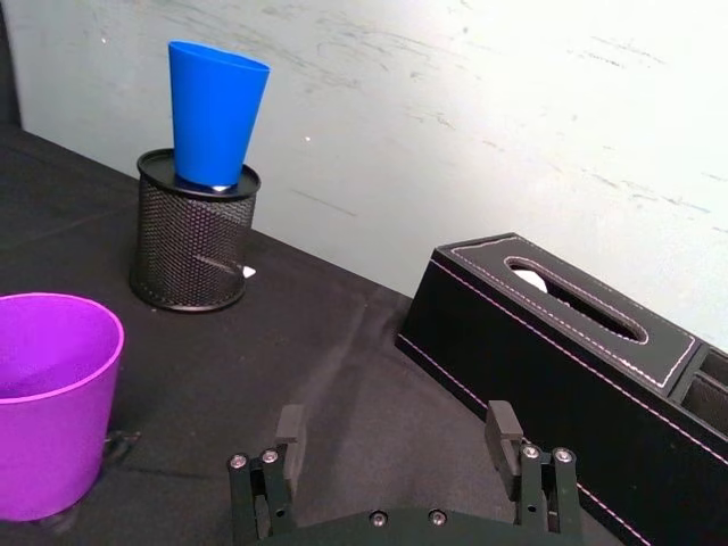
camera-to-point [370, 98] distance: 25.8 inches
range to the purple cup: 5.8 inches
depth at point [546, 402]: 11.5 inches
black leather tissue box in frame: YES
